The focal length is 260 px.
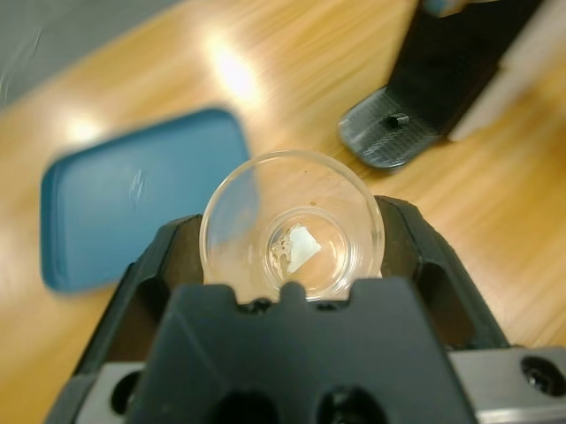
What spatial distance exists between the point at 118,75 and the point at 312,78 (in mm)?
263

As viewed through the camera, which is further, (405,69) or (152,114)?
(152,114)

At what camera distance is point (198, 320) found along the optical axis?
52 millimetres

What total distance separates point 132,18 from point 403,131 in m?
2.03

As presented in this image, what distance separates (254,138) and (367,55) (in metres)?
0.18

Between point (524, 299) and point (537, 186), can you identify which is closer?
point (524, 299)

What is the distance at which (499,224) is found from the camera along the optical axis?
25.4 cm

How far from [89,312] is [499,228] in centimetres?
41.2

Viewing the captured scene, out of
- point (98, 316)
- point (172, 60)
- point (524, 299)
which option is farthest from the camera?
point (172, 60)

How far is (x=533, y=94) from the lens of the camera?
297 millimetres

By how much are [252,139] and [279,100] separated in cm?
6.2

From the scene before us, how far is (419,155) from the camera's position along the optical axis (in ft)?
0.93

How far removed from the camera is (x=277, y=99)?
0.32m

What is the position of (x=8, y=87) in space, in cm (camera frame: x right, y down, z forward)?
(-166.4, -84.4, 147.2)

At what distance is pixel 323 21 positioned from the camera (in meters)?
0.35

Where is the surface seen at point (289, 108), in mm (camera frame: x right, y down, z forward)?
(1, -146, 316)

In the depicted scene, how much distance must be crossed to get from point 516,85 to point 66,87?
1.736 ft

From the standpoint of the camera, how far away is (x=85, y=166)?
1.022ft

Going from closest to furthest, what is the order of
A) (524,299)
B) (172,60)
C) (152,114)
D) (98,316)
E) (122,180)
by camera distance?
(524,299) → (98,316) → (122,180) → (152,114) → (172,60)

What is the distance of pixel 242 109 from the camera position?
0.32m

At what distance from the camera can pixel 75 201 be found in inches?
11.76

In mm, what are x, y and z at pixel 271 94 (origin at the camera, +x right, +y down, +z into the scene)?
(-22, -165, 324)

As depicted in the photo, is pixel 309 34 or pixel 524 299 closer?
pixel 524 299
